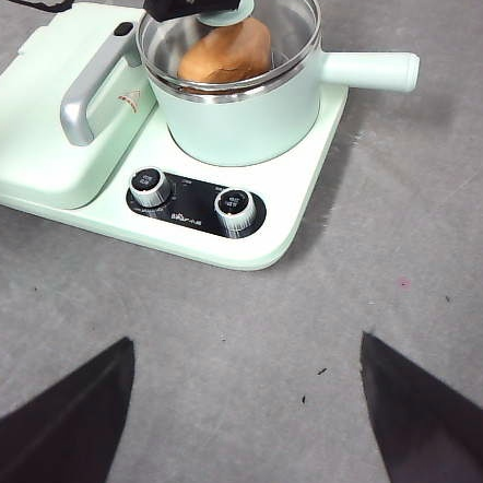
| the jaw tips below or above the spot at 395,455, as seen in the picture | Above. |
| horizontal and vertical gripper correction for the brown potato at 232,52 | Left by 11 mm, up by 64 mm. |
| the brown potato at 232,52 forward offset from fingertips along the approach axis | 343 mm. |
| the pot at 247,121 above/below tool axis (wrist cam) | Up by 11 mm. |
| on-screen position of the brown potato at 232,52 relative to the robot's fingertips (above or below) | Above. |
